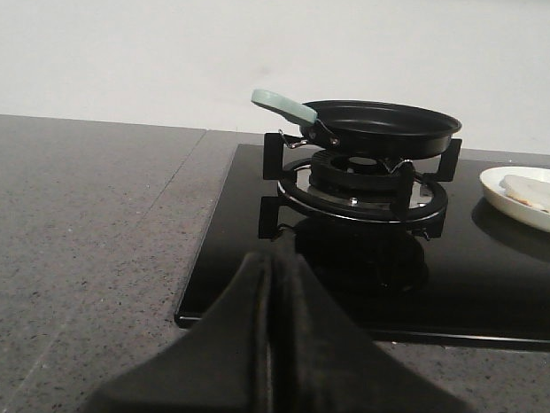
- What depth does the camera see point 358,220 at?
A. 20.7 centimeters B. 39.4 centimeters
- B
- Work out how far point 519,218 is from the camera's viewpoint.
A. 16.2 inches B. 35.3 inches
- A
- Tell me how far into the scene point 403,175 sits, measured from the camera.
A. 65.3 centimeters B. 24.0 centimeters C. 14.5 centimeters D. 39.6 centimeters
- D
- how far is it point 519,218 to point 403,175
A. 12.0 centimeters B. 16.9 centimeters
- A
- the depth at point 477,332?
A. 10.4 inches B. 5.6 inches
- A
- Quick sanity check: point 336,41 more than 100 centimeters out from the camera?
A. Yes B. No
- B
